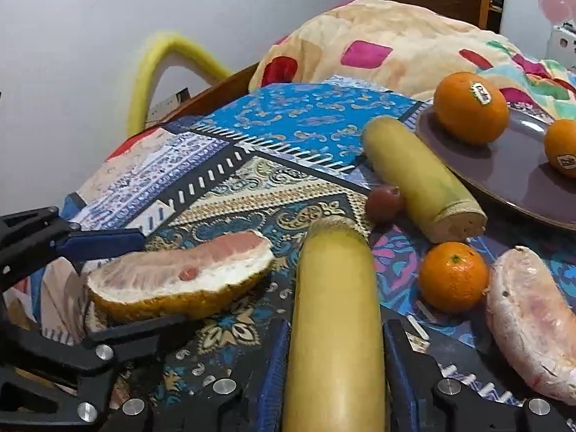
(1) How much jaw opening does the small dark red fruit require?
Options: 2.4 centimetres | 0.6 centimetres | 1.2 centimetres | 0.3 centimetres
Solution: 2.4 centimetres
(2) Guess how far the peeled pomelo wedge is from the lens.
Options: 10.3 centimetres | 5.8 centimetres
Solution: 10.3 centimetres
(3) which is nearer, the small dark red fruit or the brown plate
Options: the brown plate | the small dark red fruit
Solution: the small dark red fruit
